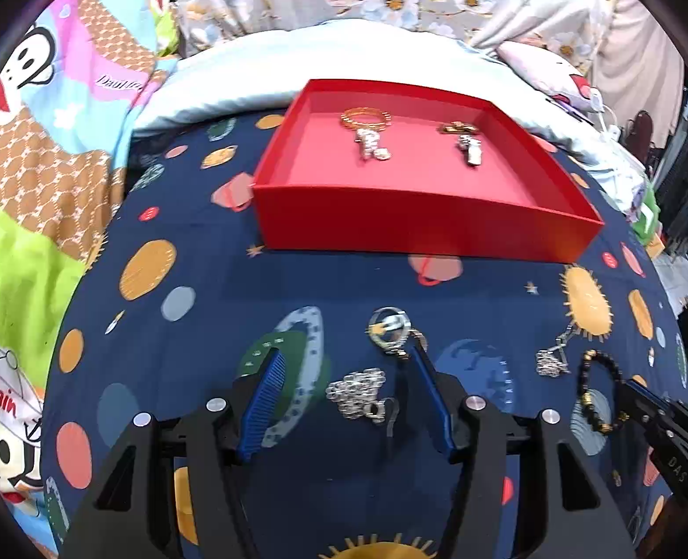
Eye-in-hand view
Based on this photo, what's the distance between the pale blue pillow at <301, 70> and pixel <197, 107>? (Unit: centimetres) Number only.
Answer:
17
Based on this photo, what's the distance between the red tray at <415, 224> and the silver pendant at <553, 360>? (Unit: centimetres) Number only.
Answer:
12
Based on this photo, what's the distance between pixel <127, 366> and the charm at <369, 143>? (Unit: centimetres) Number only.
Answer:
26
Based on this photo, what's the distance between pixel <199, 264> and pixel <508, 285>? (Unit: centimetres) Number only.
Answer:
20
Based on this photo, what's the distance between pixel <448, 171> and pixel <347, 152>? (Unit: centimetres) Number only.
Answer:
10
